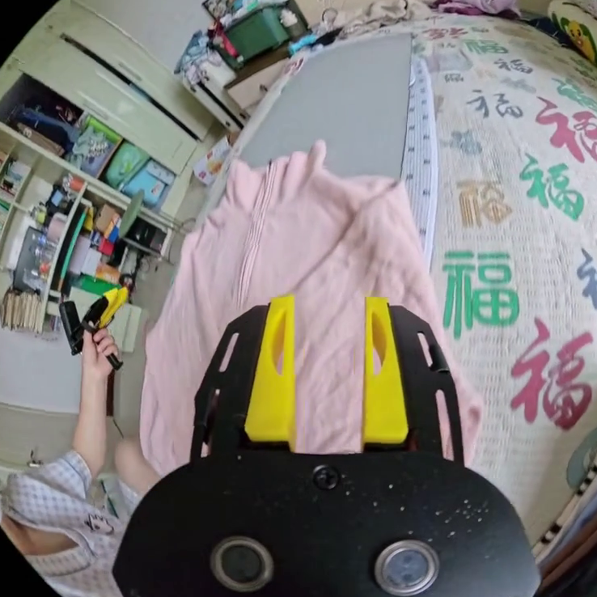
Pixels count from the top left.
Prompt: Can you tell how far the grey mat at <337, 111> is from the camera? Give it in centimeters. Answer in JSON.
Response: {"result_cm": 56.2}

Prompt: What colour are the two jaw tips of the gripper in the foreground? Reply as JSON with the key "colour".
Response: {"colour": "yellow"}

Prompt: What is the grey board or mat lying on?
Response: The bed

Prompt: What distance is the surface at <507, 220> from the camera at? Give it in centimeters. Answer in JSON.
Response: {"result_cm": 26.0}

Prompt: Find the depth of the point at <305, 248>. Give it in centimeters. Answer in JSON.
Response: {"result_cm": 44.5}

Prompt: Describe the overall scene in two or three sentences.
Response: A pink zip-up garment is spread out in a bedroom, with a black and yellow gripper in front of it. The bed has a pale cover printed with colourful Chinese characters. On the left, a person in checked clothing holds up another black and yellow device near cluttered shelves.

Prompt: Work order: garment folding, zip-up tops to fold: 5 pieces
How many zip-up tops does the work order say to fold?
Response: The work order says to fold 5 pieces.

